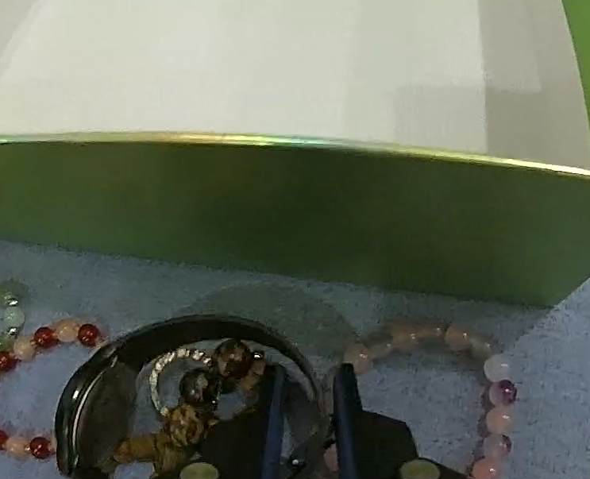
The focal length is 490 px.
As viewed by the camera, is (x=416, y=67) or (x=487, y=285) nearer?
(x=487, y=285)

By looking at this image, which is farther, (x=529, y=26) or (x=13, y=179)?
(x=529, y=26)

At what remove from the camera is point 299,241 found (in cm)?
12.5

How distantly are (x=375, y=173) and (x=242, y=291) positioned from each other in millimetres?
77

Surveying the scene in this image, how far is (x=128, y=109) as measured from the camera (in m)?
0.192

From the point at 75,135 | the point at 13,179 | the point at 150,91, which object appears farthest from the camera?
the point at 150,91

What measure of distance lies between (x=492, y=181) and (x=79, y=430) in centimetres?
11.8

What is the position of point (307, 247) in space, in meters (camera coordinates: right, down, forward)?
(0.003, 0.002, 0.127)

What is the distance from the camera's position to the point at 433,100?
17.1cm

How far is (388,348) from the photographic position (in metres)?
0.139

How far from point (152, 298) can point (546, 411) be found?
0.425 feet

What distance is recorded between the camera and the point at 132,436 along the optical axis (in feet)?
0.439

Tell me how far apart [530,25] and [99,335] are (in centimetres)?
21.0

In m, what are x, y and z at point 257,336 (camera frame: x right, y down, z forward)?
(-0.010, 0.026, 0.130)

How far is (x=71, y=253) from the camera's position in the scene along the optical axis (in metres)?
0.170

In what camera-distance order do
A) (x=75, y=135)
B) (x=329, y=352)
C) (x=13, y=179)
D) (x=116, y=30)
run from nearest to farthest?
1. (x=75, y=135)
2. (x=13, y=179)
3. (x=329, y=352)
4. (x=116, y=30)

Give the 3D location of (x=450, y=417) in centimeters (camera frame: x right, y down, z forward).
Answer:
(4.4, 5.1, 12.8)

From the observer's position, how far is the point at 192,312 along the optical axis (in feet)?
0.502

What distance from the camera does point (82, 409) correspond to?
117 mm

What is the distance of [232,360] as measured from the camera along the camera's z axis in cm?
13.2

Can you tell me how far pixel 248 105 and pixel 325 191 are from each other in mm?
97

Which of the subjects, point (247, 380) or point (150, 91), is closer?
point (247, 380)

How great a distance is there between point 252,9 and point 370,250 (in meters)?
0.143
